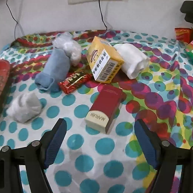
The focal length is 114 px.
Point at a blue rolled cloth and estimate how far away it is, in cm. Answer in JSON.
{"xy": [54, 70], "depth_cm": 19.4}
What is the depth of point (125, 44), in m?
0.196
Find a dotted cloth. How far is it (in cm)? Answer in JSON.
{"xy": [82, 168], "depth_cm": 12.0}
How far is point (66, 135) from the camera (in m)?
0.152
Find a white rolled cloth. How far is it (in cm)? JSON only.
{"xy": [132, 59], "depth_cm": 18.4}
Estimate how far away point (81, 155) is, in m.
0.132
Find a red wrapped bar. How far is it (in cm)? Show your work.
Pixel: (74, 81)
Endpoints: (61, 90), (87, 72)
Size in the image = √((87 - 61)² + (90 - 72)²) = 32 px
Actual size ≈ 5.6 cm
Distance from the camera = focal length × actual size / size in the image = 114 × 5.6 / 32 = 19.9 cm
